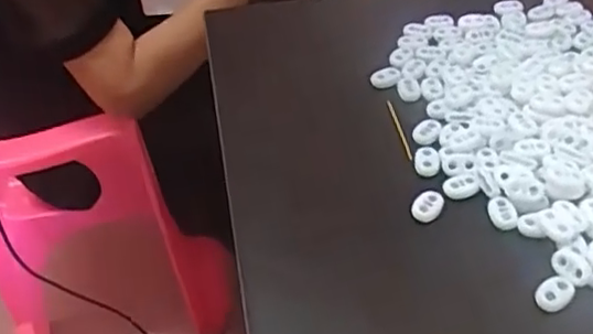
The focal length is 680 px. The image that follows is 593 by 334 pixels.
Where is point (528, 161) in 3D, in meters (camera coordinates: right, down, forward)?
(0.141, -0.003, 0.419)

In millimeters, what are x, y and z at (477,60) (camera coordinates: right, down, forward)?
(131, -77, 499)

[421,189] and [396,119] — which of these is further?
[396,119]

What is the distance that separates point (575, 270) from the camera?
367 mm

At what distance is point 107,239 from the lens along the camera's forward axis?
1.060 meters

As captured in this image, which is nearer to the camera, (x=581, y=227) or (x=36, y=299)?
(x=581, y=227)

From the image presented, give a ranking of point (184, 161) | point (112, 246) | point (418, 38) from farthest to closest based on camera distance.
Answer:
point (112, 246) > point (184, 161) > point (418, 38)

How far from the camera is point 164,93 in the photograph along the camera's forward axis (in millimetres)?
838

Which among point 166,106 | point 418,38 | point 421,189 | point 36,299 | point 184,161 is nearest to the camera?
point 421,189

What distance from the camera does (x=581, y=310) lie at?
1.169ft

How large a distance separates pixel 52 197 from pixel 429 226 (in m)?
0.769

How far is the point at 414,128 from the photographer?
0.451m

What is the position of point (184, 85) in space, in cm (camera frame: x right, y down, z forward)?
(-13.4, -9.8, 82.0)

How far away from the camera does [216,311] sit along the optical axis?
3.725 ft

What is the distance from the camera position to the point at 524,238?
392mm

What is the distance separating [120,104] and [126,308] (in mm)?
433

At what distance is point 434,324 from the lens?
1.176ft

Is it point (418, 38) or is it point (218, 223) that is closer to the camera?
point (418, 38)

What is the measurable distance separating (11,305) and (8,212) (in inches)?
11.12

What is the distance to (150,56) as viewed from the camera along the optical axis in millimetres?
829

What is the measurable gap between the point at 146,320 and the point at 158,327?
25 millimetres

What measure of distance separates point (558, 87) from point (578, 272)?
14.3 centimetres

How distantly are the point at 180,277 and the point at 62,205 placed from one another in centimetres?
21.7
